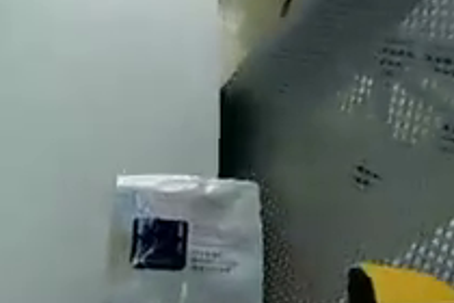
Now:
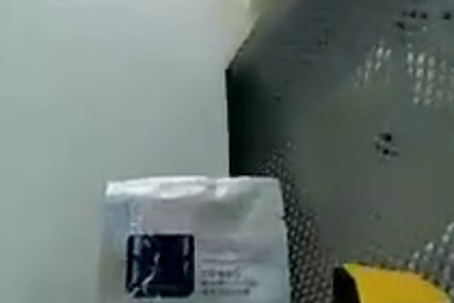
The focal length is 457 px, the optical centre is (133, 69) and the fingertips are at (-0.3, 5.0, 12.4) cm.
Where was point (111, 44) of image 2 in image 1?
[122, 56]
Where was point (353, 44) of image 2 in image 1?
[339, 76]
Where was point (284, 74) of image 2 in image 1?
[272, 97]
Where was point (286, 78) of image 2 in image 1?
[273, 100]
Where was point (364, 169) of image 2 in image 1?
[341, 184]
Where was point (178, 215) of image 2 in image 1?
[175, 205]
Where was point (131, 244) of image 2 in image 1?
[136, 225]
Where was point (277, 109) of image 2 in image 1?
[263, 125]
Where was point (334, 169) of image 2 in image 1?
[312, 180]
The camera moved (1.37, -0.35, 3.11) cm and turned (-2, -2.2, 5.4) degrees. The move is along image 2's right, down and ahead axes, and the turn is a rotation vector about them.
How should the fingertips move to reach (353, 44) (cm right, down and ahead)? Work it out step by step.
Match in image 1: (339, 76)
Lens distortion: too large to triangulate
Depth by eye: about 14.0 cm
Right of the camera: about 7.4 cm
Down from the camera: about -0.8 cm
From the fingertips = (right, down, depth) - fingertips = (7.4, -0.8, 14.0) - (-0.3, 5.0, 12.4) = (7.7, -5.8, 1.6) cm
Between the fingers? no
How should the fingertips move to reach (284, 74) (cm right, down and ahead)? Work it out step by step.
Match in image 1: (272, 97)
Lens distortion: small
With the camera's turn undone = (272, 97) rotated by (2, 2.2, -5.4) degrees = (293, 67)
Disparity in x = 293 - 284 = 9 px, too small to triangulate
Depth by eye: about 17.2 cm
Right of the camera: about 5.9 cm
Down from the camera: about 0.2 cm
From the fingertips = (right, down, depth) - fingertips = (5.9, 0.2, 17.2) - (-0.3, 5.0, 12.4) = (6.2, -4.8, 4.8) cm
Between the fingers? no
